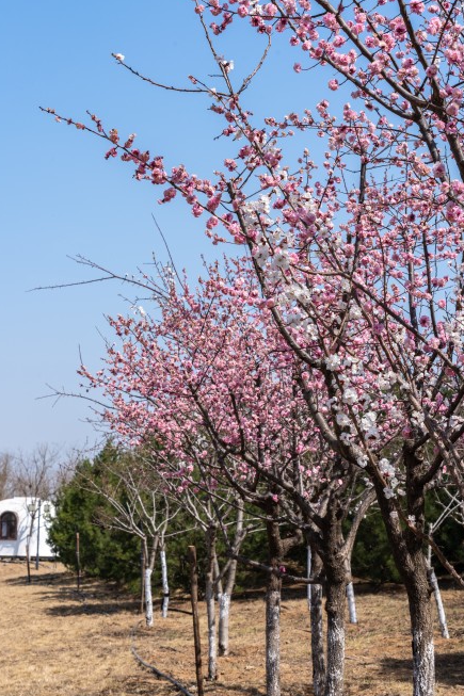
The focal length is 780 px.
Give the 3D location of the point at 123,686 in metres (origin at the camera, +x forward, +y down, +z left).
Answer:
(12.12, 5.27, 1.69)

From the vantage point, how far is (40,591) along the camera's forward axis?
2700 centimetres

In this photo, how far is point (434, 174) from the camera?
4.00m

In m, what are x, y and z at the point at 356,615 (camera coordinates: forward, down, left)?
(16.92, 5.80, -2.71)

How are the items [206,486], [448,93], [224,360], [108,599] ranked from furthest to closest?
[108,599]
[224,360]
[206,486]
[448,93]

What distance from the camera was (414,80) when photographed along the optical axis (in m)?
4.27

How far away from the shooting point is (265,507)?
839 centimetres

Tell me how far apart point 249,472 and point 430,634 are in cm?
411

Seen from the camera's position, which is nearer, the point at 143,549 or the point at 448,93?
the point at 448,93

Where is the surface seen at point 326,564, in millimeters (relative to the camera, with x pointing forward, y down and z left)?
(6811, 1892, -829)

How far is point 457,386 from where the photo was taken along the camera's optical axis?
5445 mm

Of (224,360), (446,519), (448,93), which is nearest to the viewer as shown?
(448,93)

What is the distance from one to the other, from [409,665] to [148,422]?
5545 millimetres

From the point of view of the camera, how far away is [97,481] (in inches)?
1017

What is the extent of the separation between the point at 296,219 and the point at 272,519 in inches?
117

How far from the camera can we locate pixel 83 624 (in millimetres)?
18979

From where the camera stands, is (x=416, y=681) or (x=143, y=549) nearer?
(x=416, y=681)

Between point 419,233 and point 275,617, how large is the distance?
5.62 meters

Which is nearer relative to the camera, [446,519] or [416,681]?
[416,681]

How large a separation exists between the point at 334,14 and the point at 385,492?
2.64 m

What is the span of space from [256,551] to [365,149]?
16.4m

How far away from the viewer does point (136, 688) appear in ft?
39.4

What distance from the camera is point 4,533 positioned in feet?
139
